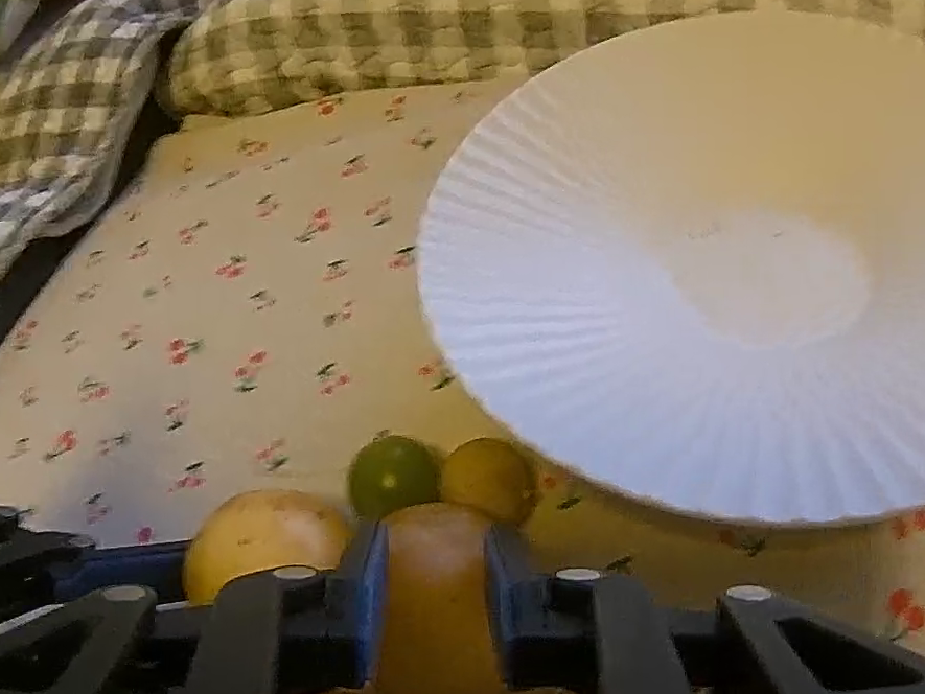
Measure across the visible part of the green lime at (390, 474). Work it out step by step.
Physical span ~ 2.6 cm
Endpoints: (348, 488), (434, 460)
Span in pixels = sqrt((434 - 348)**2 + (488 - 460)**2) = 90 px
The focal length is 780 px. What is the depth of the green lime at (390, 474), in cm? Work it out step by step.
Depth = focal length * physical span / span in pixels = 780 * 2.6 / 90 = 22.5 cm
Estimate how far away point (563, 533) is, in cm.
21.1
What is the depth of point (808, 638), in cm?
7.9
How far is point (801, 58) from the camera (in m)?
0.249
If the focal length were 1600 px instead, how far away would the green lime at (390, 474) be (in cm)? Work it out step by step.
Depth = focal length * physical span / span in pixels = 1600 * 2.6 / 90 = 46.2 cm
